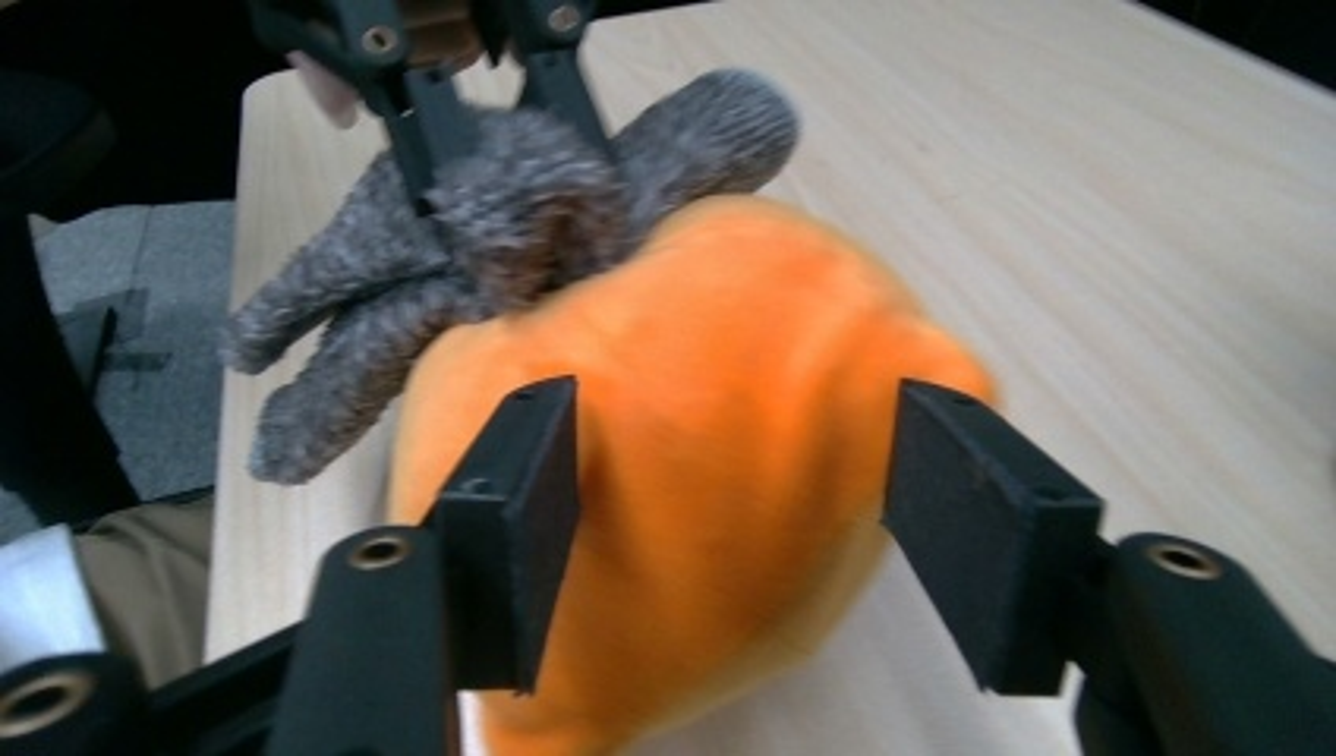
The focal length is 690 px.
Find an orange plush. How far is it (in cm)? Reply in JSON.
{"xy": [738, 348], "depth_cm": 12.3}
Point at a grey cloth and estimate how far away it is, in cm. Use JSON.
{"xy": [549, 212], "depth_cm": 12.2}
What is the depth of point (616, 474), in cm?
10.8
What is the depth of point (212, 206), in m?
1.438
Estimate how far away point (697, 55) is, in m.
0.441
